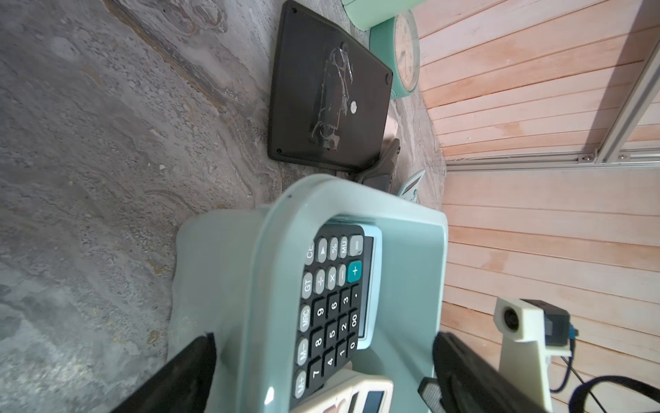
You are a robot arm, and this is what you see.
Question: Should the end effector go left or right so it's aligned with the black calculator?
Answer: right

Question: Would moving the gripper 79 centimetres in its pointing direction leave it still before the green clock? Reply YES or NO.
Answer: NO

Question: Determine the axial distance between the fingertips and the black calculator. [cm] A rough figure will do. Number only.
Answer: 8

